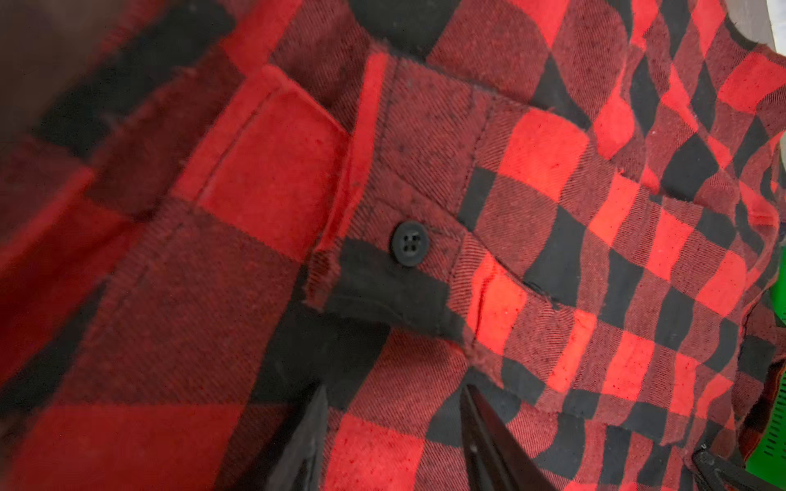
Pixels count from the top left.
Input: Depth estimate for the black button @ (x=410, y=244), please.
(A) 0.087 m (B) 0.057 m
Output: A
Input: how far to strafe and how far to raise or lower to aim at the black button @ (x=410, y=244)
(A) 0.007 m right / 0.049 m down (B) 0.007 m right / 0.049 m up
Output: B
